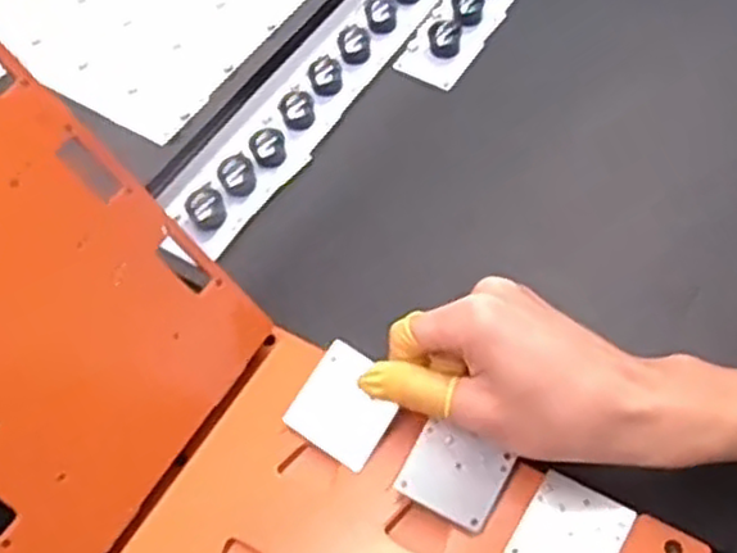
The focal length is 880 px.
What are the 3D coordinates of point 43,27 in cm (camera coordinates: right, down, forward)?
(-22.3, -17.0, 62.1)

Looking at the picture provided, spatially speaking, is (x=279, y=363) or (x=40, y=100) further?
(x=279, y=363)

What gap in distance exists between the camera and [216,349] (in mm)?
426

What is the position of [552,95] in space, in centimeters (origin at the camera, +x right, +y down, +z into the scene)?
(11.9, -11.7, 57.5)

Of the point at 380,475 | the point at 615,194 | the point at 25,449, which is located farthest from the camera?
the point at 615,194

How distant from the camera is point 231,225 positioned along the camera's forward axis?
530 mm

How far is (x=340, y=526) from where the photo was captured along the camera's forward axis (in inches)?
15.66

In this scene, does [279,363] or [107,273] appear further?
[279,363]

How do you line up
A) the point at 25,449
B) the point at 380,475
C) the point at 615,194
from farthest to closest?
the point at 615,194 → the point at 380,475 → the point at 25,449

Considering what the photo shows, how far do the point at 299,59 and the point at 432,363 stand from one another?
0.268m

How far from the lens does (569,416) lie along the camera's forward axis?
0.374m

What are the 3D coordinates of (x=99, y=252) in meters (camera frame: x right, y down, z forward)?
(-0.118, -0.010, 0.391)

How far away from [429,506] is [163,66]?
0.363 m

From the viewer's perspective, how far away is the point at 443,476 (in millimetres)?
397

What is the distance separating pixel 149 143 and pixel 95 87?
67 mm

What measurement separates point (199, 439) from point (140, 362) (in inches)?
2.03

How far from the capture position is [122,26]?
2.058 ft

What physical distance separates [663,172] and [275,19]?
282 millimetres

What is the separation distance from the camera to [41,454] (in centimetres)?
37.2

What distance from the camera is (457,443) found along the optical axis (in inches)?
15.81

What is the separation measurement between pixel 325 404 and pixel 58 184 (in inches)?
6.08

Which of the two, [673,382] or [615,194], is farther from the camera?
[615,194]

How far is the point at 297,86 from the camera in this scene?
1.905ft
